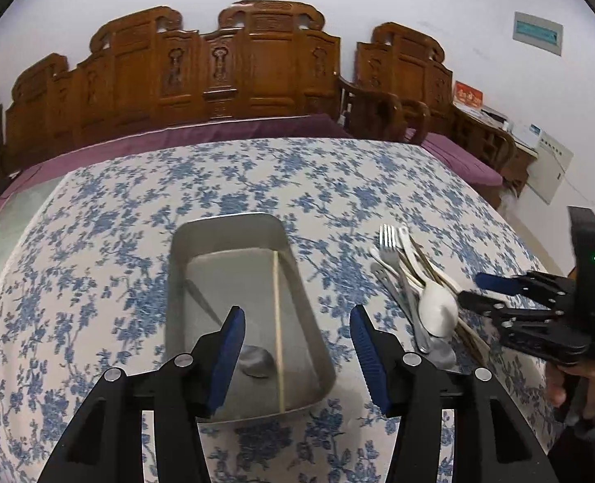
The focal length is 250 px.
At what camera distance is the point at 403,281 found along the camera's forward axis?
28.1cm

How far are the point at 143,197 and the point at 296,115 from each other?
979mm

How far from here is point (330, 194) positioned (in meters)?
0.43

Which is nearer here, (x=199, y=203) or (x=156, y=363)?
(x=156, y=363)

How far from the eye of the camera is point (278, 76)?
40.79 inches

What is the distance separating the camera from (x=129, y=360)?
0.19 meters

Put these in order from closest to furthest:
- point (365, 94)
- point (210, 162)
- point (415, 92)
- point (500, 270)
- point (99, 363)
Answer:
1. point (99, 363)
2. point (500, 270)
3. point (210, 162)
4. point (365, 94)
5. point (415, 92)

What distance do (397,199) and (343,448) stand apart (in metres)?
0.41

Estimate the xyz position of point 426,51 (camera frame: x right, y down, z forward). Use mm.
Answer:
(775, -1161, 1049)

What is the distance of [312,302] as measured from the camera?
0.873 feet

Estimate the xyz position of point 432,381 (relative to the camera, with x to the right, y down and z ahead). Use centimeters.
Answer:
(4.2, 4.3, 6.1)

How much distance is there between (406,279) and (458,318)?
8.4 centimetres

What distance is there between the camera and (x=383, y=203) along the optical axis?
1.389 feet

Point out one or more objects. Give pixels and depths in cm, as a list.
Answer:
- metal tray (184,256): 27.1 cm
- floral tablecloth (94,224): 32.6 cm

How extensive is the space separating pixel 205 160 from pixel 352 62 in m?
1.13

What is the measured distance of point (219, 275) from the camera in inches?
10.94

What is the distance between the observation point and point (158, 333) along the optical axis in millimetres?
217

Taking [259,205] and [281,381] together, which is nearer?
[281,381]
